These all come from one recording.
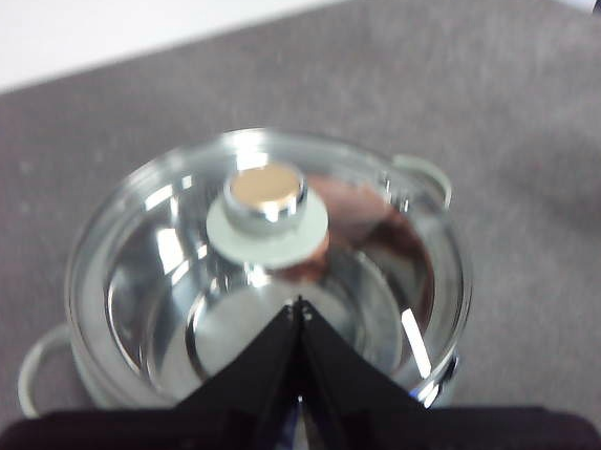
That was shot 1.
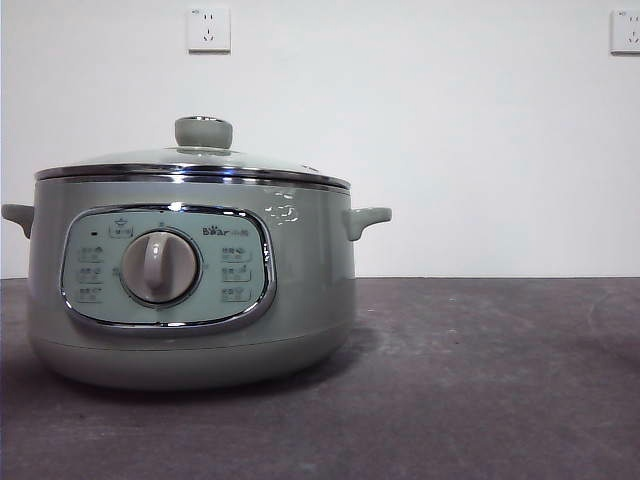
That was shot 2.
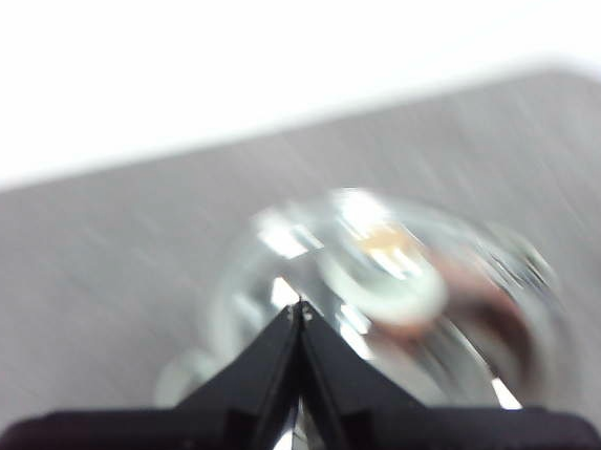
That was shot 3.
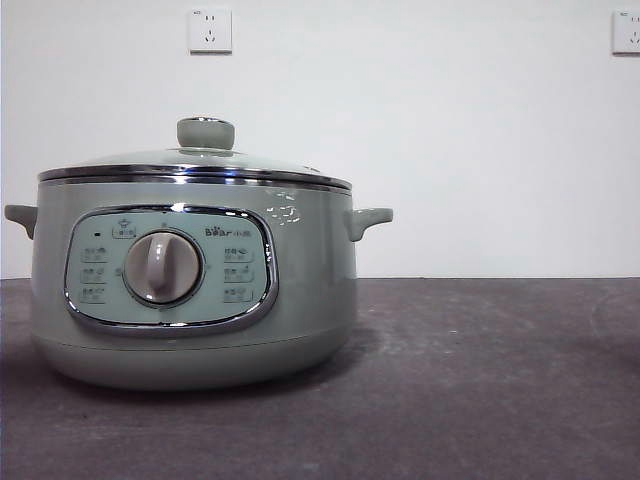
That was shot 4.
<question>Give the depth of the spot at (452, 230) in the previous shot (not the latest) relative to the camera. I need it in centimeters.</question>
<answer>39.7 centimetres</answer>
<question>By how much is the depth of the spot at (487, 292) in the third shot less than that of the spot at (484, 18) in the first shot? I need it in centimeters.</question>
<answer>45.9 centimetres</answer>
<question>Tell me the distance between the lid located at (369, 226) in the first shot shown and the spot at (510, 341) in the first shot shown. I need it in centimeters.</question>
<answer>16.2 centimetres</answer>
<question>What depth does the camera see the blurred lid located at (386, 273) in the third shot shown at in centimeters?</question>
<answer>28.1 centimetres</answer>
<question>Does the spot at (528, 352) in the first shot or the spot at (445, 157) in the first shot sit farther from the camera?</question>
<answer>The spot at (445, 157) in the first shot</answer>
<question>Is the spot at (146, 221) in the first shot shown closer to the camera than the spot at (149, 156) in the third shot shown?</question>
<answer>Yes</answer>
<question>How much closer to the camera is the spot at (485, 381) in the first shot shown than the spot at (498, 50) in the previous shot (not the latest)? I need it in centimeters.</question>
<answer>61.5 centimetres</answer>
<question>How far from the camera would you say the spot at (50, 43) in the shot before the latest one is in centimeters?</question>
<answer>64.6 centimetres</answer>
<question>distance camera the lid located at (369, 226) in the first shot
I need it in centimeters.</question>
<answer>36.8 centimetres</answer>
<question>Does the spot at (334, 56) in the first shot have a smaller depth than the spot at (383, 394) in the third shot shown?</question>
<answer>No</answer>
